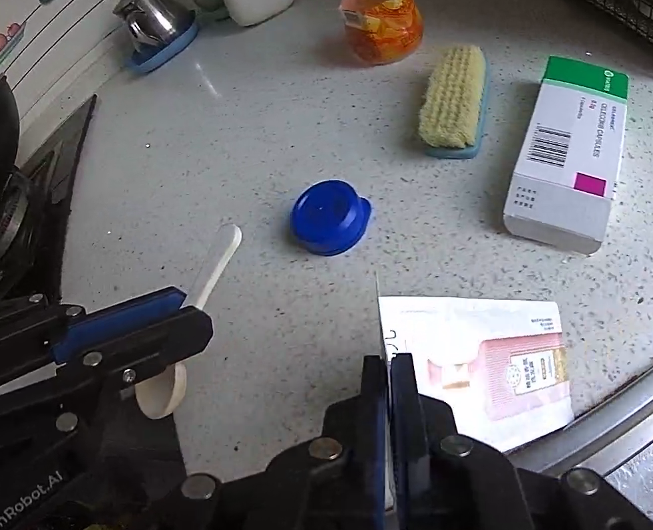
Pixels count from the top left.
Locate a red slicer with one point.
not found
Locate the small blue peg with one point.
no small blue peg visible
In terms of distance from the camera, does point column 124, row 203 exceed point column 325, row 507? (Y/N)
Y
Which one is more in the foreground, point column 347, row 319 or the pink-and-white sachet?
the pink-and-white sachet
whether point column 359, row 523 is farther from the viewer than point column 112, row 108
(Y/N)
N
